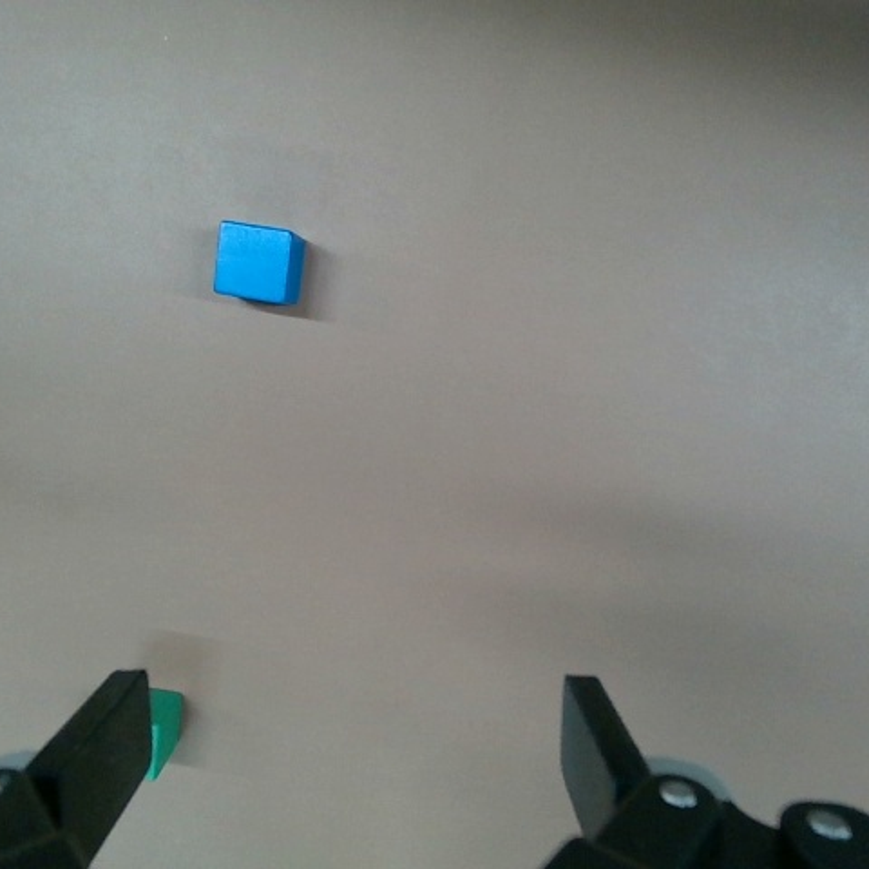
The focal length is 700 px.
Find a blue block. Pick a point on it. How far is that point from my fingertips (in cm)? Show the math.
Where the fingertips would meet: at (364, 692), depth ~ 16.4 cm
Blue block: at (257, 257), depth ~ 47.4 cm
Ahead = object depth - fingertip depth = 47.4 - 16.4 = 31.0 cm
Right of the fingertips ~ -9.2 cm
Down from the fingertips ~ -18.1 cm
Straight-line distance = sqrt(ahead**2 + right**2 + down**2) = sqrt(31.0**2 + (-9.2)**2 + (-18.1)**2) = 37.1 cm
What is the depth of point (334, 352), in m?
0.528
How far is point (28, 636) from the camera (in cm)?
57.6
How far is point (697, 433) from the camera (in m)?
0.530
